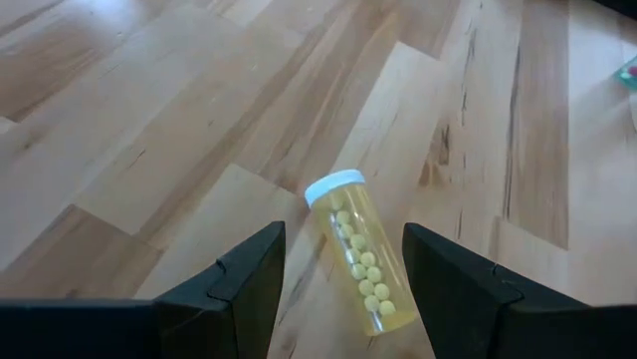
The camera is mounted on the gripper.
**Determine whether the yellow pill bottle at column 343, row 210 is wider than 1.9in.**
no

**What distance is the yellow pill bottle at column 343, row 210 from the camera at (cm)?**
That's 13.8cm.

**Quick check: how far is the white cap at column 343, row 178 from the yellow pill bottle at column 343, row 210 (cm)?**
About 1.4cm apart.

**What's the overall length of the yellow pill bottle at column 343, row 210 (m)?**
My estimate is 0.066m.

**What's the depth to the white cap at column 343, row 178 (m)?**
Around 0.137m.

